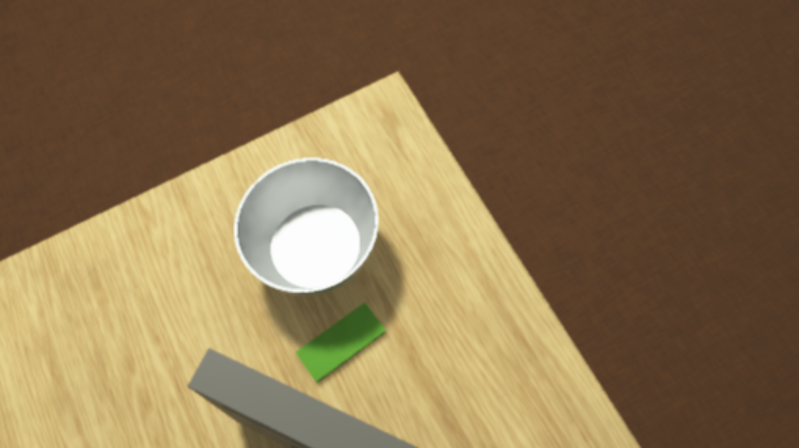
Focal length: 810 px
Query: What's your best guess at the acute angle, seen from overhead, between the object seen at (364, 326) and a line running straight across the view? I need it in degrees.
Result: 36 deg
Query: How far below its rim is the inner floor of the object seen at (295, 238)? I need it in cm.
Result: 5.9 centimeters
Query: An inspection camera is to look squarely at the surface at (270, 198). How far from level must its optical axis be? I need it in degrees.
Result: 21 deg
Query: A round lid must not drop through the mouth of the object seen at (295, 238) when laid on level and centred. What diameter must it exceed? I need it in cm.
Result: 13.1 centimeters
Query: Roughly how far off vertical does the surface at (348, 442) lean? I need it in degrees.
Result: 90 deg
